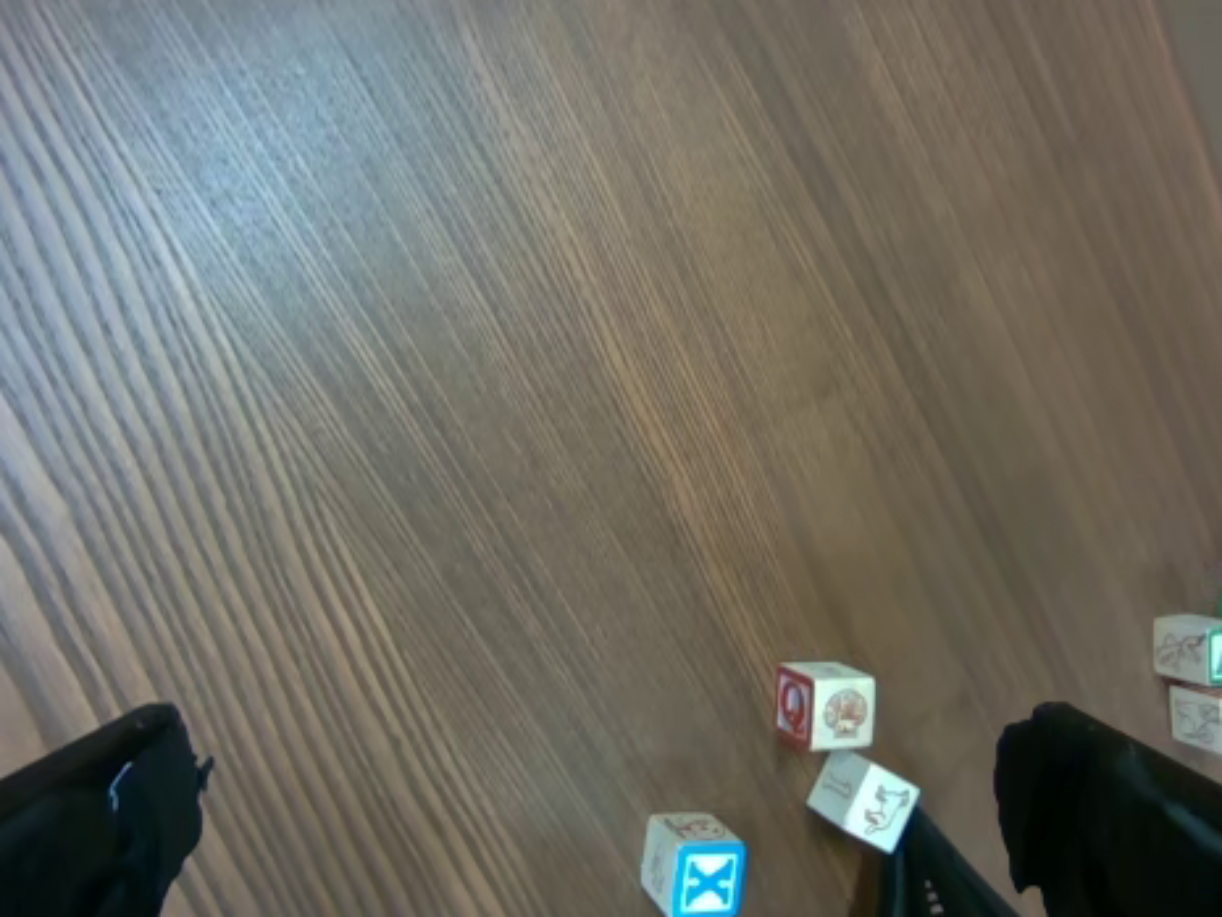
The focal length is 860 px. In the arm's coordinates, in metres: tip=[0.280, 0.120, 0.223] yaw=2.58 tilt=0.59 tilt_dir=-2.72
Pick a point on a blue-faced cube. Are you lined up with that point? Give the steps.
Blue-faced cube: pixel (695, 863)
Going straight down, the gripper lands at: (388, 550)
Error right in the picture ~ 0.114 m
Error up in the picture ~ -0.121 m
Picture right, in the arm's axes = (cos(yaw), sin(yaw)) = (cos(2.58), sin(2.58)) = (-0.846, 0.533)
Picture up, in the arm's axes = (-sin(yaw), cos(yaw)) = (-0.533, -0.846)
Move = error right * picture right + error up * picture up = 0.114 * (-0.846, 0.533) + (-0.121) * (-0.533, -0.846) = (-0.032, 0.163) m
Goal = tip + move = (0.280, 0.120) + (-0.032, 0.163) = (0.248, 0.283) m
Length of the move = sqrt((-0.032)**2 + 0.163**2) = 0.166 m
Lined up (within 0.02 m)? 0.166 >= 0.02, so no
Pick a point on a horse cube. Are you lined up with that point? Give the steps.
Horse cube: pixel (834, 687)
Going straight down, the gripper lands at: (388, 550)
Error right in the picture ~ 0.177 m
Error up in the picture ~ -0.059 m
Picture right, in the arm's axes = (cos(yaw), sin(yaw)) = (cos(2.58), sin(2.58)) = (-0.846, 0.533)
Picture up, in the arm's axes = (-sin(yaw), cos(yaw)) = (-0.533, -0.846)
Move = error right * picture right + error up * picture up = 0.177 * (-0.846, 0.533) + (-0.059) * (-0.533, -0.846) = (-0.118, 0.144) m
Goal = tip + move = (0.280, 0.120) + (-0.118, 0.144) = (0.162, 0.264) m
Length of the move = sqrt((-0.118)**2 + 0.144**2) = 0.186 m
Lined up (within 0.02 m)? 0.186 >= 0.02, so no
